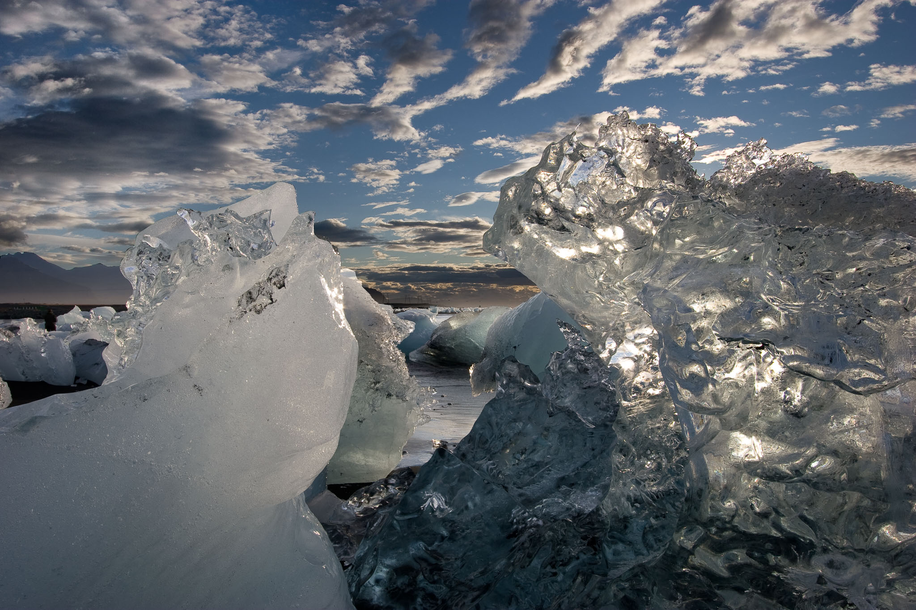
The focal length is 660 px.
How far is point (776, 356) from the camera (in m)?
1.25
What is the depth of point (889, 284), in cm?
120.9
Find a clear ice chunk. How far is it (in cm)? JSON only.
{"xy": [376, 394], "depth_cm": 212.4}
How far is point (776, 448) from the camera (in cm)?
129.1
